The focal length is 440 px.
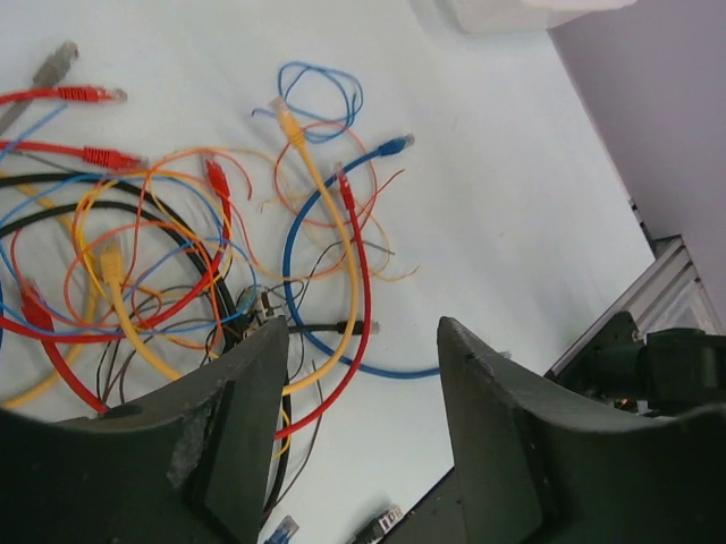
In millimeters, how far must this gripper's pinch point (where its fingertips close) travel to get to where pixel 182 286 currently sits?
231

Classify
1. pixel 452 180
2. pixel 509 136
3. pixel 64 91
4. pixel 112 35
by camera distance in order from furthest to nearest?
pixel 509 136 → pixel 452 180 → pixel 112 35 → pixel 64 91

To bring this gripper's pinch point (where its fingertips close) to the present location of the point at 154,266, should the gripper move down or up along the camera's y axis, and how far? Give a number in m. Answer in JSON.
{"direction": "up", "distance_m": 0.024}

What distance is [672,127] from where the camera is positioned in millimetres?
630

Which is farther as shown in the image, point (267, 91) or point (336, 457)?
point (267, 91)

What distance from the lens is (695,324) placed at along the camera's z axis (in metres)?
0.670

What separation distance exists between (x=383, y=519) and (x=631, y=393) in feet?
1.019

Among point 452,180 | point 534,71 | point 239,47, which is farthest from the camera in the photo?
point 534,71

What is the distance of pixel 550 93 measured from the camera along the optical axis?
605 mm

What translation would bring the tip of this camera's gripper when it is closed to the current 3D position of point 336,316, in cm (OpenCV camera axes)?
(-2.5, 1.9, 24.5)

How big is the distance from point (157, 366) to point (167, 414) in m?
0.242

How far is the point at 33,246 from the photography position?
297 millimetres

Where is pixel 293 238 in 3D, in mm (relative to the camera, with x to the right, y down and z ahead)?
(-63, -31, 377)

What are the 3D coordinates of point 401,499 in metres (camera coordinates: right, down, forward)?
(0.030, 0.201, 0.395)

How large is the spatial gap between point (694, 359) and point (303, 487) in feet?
1.253

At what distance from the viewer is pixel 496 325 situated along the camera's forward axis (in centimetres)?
48.3

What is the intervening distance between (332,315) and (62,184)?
226 millimetres

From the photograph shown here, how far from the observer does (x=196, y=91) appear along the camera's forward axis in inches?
14.58

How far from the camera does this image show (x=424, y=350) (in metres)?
0.434

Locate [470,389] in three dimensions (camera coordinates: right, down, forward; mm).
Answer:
(24, 27, 104)

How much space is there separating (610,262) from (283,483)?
0.508 meters

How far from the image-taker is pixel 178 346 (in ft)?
1.076

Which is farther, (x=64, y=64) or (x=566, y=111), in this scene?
(x=566, y=111)

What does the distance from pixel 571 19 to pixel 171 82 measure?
1.748 feet

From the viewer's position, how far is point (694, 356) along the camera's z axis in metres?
0.421

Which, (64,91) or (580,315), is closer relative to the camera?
(64,91)

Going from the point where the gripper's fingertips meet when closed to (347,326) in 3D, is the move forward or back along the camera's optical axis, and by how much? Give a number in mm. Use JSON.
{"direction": "forward", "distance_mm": 233}
